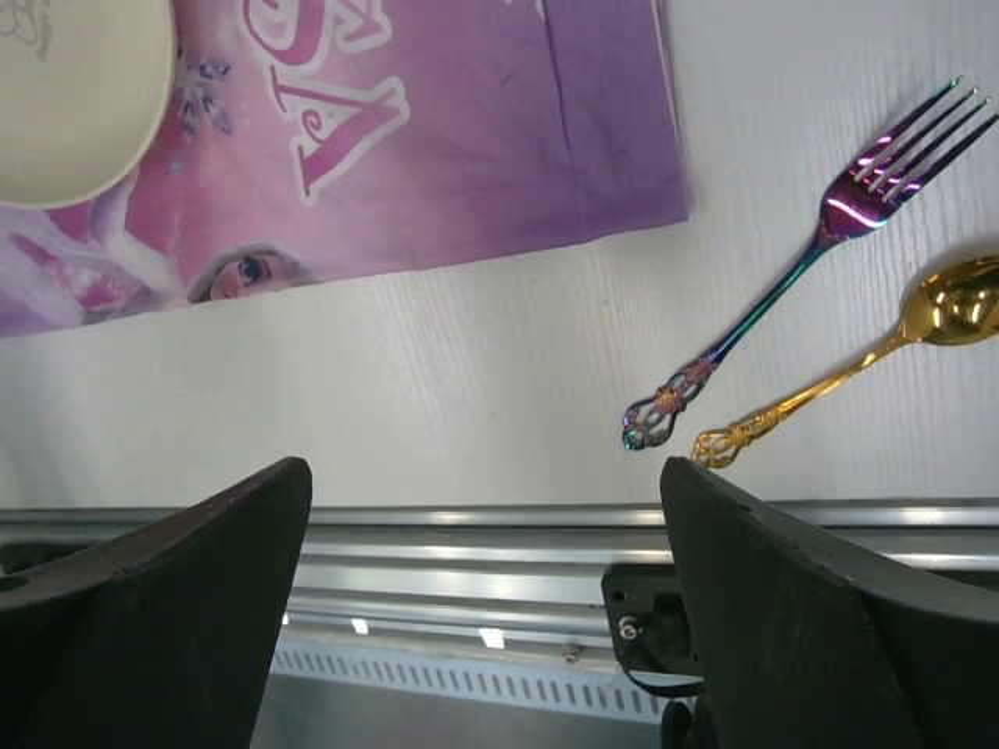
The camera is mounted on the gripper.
- In this shot, which object is farther from the gripper's fingertips, the fork at column 885, row 175 or the plate at column 85, row 63?
= plate
- Which direction must the gold spoon at column 952, row 311 be moved, horizontally, to be centred in the photograph?
= left
- The direction from the plate at column 85, row 63 to the gold spoon at column 952, row 311 in the image: down or up?
= down
